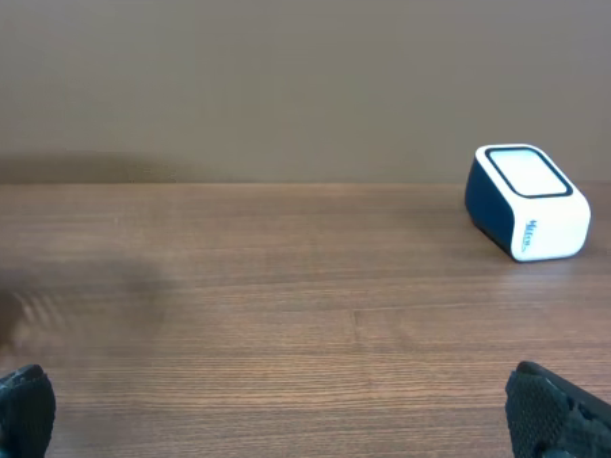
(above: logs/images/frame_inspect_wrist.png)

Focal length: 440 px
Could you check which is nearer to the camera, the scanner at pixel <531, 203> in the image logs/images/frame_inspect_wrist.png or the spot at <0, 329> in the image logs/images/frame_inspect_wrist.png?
The spot at <0, 329> in the image logs/images/frame_inspect_wrist.png.
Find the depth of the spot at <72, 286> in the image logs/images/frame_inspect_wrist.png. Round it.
40cm.
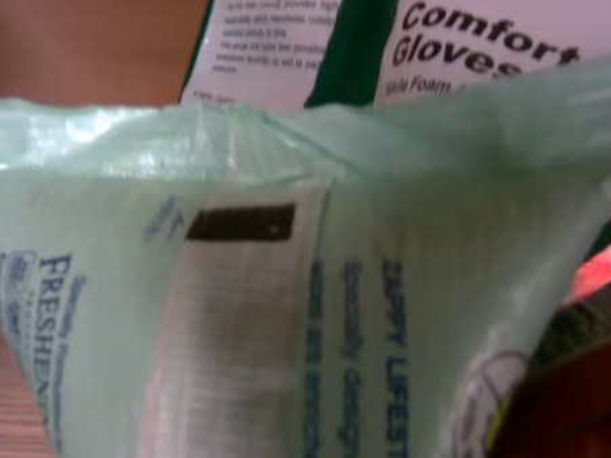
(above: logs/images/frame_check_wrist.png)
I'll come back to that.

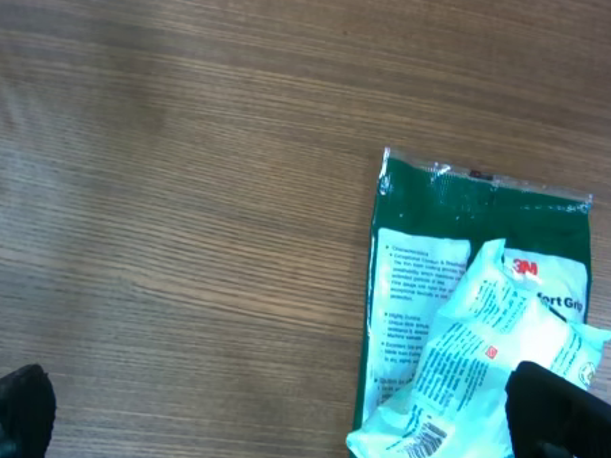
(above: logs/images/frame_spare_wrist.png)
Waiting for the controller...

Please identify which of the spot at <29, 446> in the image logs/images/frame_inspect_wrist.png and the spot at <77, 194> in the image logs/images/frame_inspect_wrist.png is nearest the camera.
The spot at <29, 446> in the image logs/images/frame_inspect_wrist.png.
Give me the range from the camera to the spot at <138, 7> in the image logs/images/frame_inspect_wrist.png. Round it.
51cm.
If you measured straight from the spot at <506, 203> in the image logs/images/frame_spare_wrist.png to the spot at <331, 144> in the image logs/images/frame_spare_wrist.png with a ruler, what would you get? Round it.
11cm.
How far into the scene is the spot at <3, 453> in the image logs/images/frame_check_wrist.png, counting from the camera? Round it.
28cm.
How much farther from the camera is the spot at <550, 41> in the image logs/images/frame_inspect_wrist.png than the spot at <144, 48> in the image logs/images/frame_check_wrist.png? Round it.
29cm.
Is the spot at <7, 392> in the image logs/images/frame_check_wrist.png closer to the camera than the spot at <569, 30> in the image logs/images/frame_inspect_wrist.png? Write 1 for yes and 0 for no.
1
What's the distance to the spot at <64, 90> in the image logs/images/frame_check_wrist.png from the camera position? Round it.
27cm.
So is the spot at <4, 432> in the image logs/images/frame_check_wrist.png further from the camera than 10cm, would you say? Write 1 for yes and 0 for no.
1
